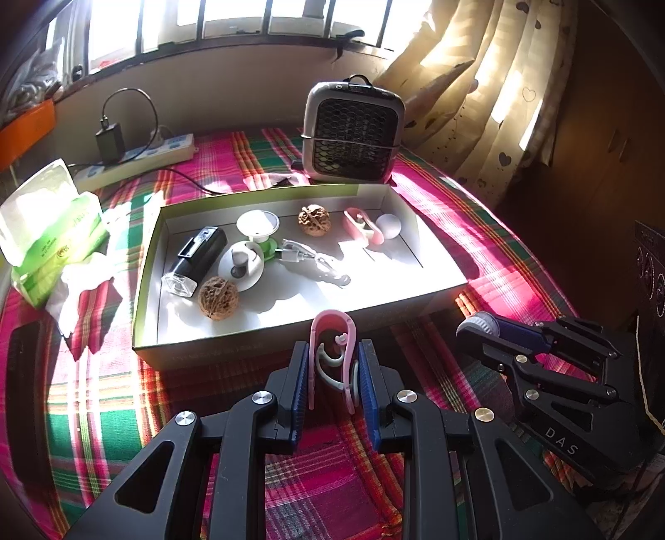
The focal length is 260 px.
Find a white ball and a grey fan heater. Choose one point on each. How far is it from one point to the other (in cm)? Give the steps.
White ball: at (390, 225), depth ≈ 24.0 cm
Grey fan heater: at (353, 133), depth ≈ 25.6 cm
Difference across the image ≈ 11.9 cm
Depth difference = 25.6 - 24.0 = 1.6 cm
Straight-line distance = sqrt(difference across the image^2 + depth difference^2) = sqrt(11.9^2 + 1.6^2) = 12.0 cm
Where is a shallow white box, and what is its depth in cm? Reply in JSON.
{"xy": [291, 332], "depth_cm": 14.6}
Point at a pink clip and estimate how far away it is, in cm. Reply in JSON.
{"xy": [333, 332], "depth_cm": 12.3}
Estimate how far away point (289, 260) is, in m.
0.211
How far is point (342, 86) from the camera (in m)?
0.223
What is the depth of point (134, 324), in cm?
11.8
